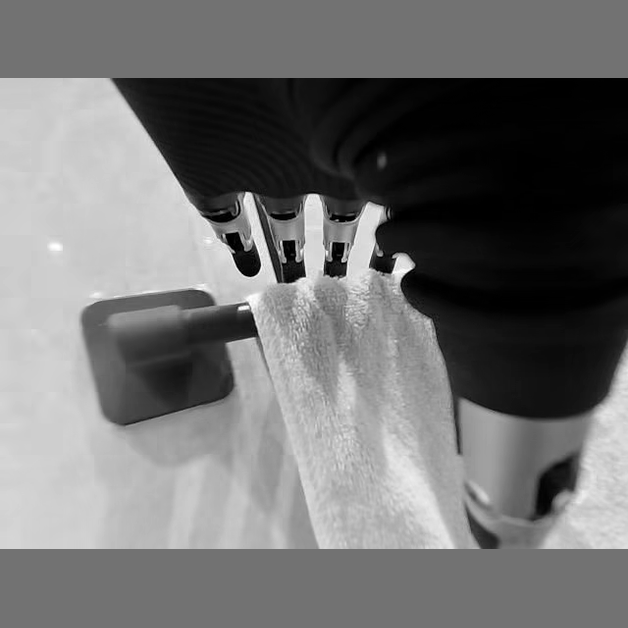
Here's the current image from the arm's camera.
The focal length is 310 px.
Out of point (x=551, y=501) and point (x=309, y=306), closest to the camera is point (x=551, y=501).
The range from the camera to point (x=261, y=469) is 191 millimeters.
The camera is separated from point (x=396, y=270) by 177 millimeters.
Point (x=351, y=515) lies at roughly 140 millimeters from the camera.
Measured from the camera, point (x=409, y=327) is 175 millimeters away.
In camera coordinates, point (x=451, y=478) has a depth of 166 millimeters.
